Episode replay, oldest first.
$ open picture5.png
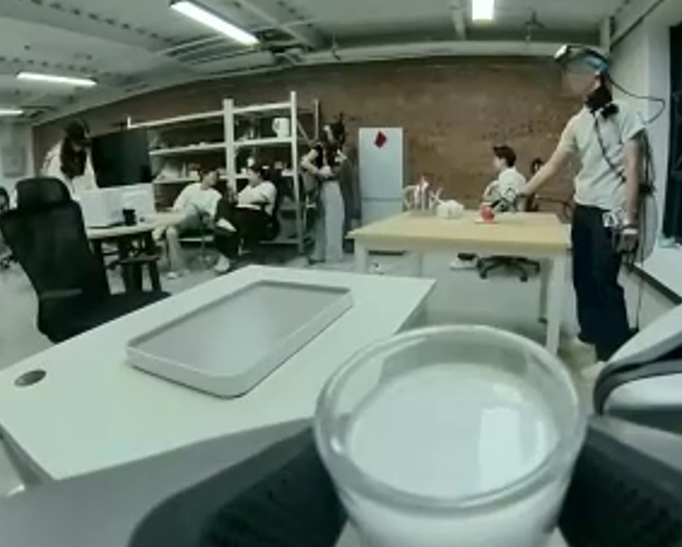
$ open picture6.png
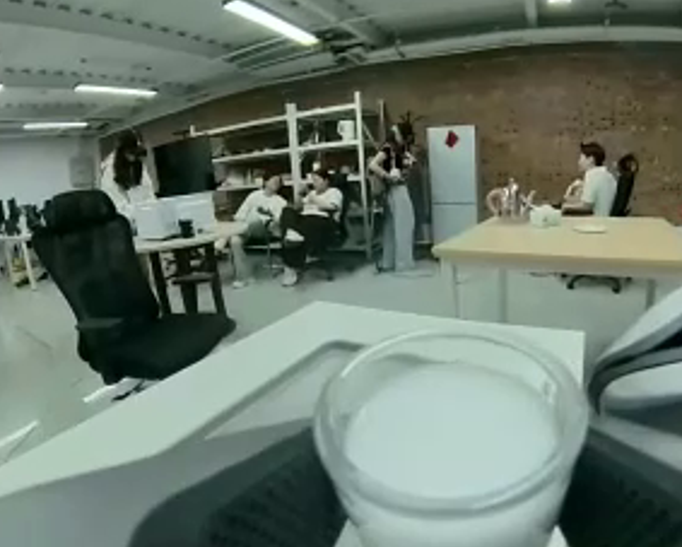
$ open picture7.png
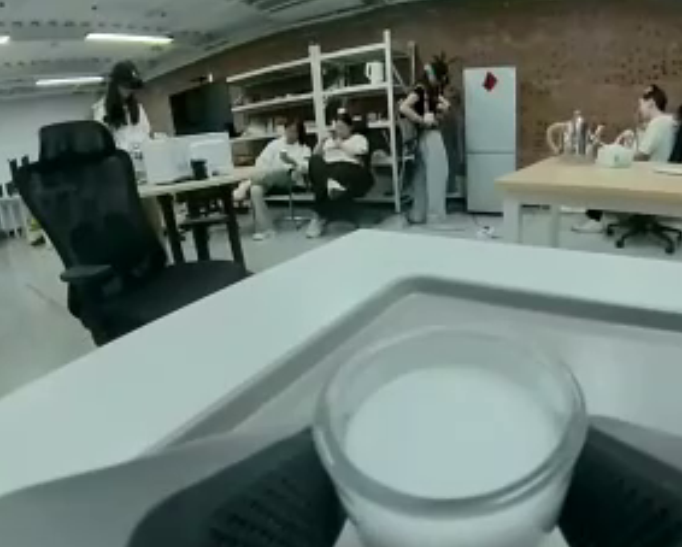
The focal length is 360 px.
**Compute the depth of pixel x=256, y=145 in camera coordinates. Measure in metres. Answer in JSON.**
{"estimate_m": 4.92}

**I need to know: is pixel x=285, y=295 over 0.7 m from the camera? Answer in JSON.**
{"estimate": false}

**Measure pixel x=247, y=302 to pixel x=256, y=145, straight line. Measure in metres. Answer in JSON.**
{"estimate_m": 5.00}

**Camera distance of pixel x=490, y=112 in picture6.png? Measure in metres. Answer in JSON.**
{"estimate_m": 3.50}

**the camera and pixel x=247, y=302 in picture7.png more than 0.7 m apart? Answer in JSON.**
{"estimate": false}

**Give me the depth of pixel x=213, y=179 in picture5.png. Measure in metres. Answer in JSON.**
{"estimate_m": 4.02}

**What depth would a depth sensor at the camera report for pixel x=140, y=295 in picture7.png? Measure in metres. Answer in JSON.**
{"estimate_m": 1.25}

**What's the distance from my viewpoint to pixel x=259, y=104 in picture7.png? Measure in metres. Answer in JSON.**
{"estimate_m": 4.38}

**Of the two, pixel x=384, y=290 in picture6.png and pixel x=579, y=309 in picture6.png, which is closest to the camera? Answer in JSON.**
{"estimate": "pixel x=579, y=309 in picture6.png"}

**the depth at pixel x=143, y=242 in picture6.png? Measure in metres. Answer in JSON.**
{"estimate_m": 2.24}

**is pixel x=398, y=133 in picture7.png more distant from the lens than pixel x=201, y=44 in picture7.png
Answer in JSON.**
{"estimate": false}

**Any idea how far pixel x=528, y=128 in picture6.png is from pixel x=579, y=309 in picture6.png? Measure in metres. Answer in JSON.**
{"estimate_m": 2.27}

